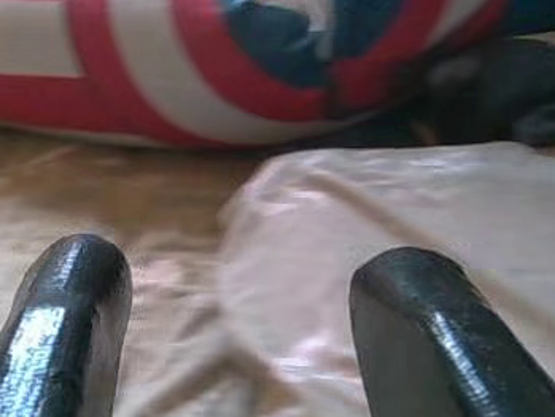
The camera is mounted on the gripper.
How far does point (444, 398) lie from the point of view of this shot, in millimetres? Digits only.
72
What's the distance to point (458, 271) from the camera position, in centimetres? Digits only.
9.7
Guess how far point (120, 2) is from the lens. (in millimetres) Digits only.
624
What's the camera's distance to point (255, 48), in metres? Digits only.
0.639
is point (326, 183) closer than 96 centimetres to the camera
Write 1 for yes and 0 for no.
1
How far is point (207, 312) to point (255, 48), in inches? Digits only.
10.4
